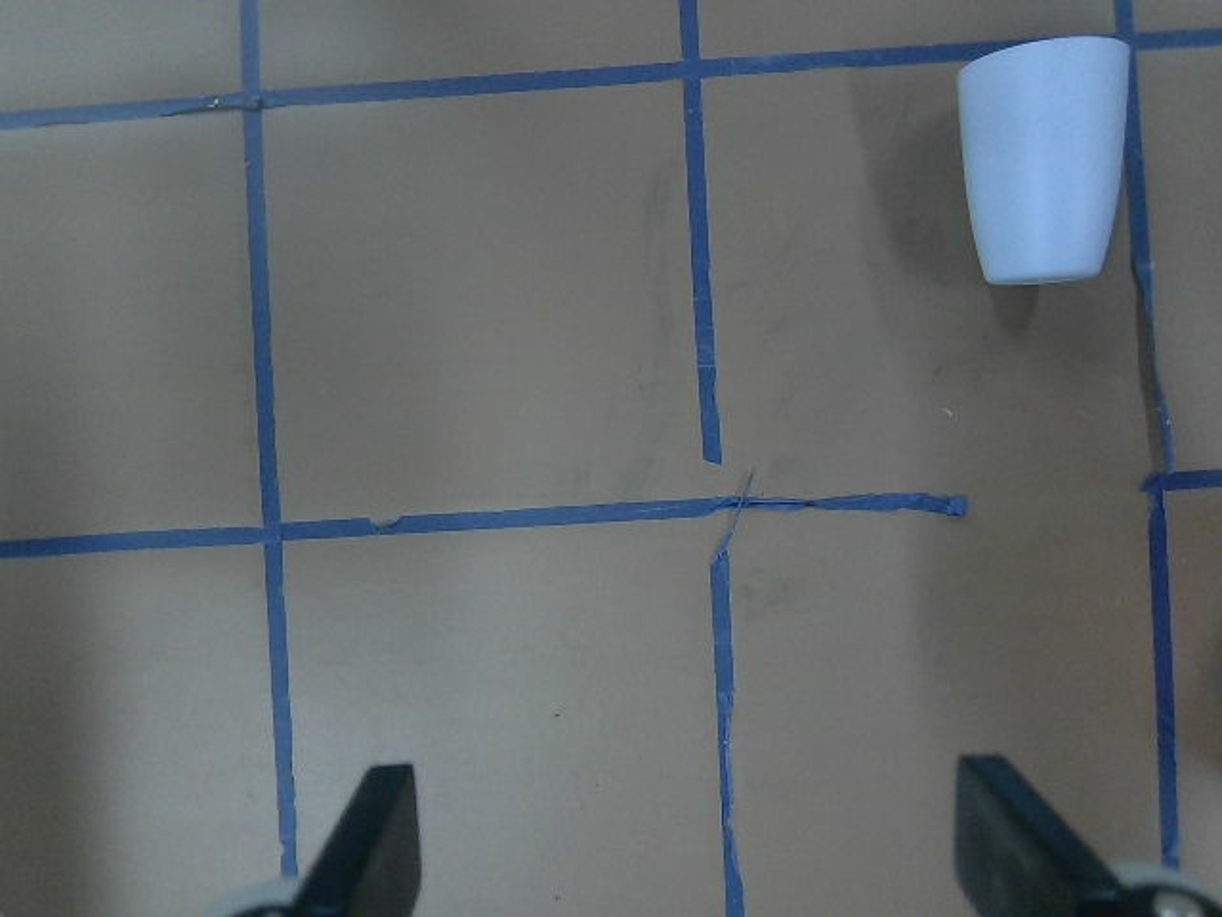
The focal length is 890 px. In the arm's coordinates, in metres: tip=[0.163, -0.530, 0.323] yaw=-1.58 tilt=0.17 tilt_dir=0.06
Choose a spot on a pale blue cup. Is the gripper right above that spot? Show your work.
Pale blue cup: pixel (1041, 104)
Going straight down, the gripper lands at: (651, 603)
Offset right in the image ≈ 0.186 m
Offset up in the image ≈ 0.235 m
Image right, in the arm's axes = (cos(yaw), sin(yaw)) = (cos(-1.58), sin(-1.58)) = (-0.009, -1.000)
Image up, in the arm's axes = (-sin(yaw), cos(yaw)) = (1.000, -0.009)
Move = offset right × image right + offset up × image up = 0.186 × (-0.009, -1.000) + 0.235 × (1.000, -0.009) = (0.233, -0.188) m
Goal = tip + move = (0.163, -0.530) + (0.233, -0.188) = (0.396, -0.718) m
Distance to move = √(0.233² + (-0.188)²) = 0.299 m
Lined up (within 0.02 m)? 0.299 ≥ 0.02, so no
